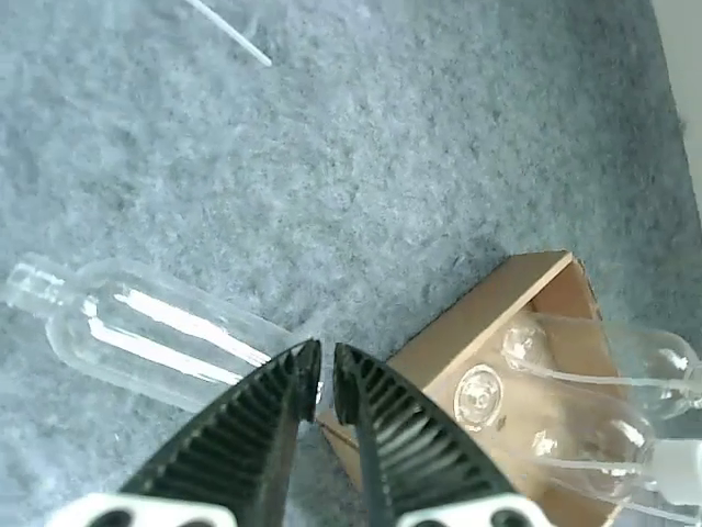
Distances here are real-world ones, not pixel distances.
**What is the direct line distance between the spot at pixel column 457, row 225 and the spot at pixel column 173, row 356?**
around 161 mm

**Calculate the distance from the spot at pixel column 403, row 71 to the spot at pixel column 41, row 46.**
around 159 mm

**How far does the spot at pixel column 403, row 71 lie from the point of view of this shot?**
around 256 mm

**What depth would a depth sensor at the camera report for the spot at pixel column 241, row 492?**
around 81 mm

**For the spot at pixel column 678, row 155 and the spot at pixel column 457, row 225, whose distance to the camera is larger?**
the spot at pixel column 678, row 155

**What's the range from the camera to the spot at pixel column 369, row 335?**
around 247 mm

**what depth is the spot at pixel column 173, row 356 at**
around 201 mm

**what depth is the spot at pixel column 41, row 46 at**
around 177 mm

